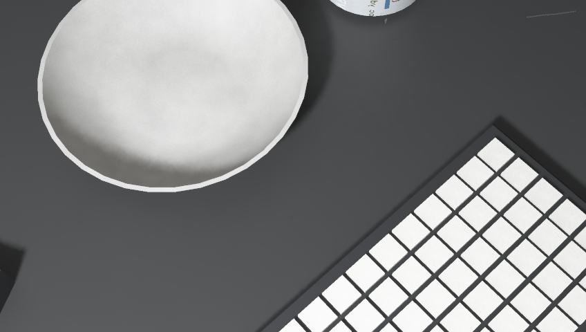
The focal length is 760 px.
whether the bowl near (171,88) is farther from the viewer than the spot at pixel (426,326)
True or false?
true
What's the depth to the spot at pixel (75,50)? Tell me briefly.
It's 509 millimeters away.
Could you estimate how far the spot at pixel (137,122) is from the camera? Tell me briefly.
It's 503 millimeters away.
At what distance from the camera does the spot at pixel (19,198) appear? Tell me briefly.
Close to 486 millimeters.
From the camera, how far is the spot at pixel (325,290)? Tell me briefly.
Estimated at 437 millimeters.
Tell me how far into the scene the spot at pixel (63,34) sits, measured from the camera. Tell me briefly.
Around 502 millimeters.
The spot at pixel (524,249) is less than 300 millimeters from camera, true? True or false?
false
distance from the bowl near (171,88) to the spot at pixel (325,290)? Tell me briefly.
Around 178 millimeters.
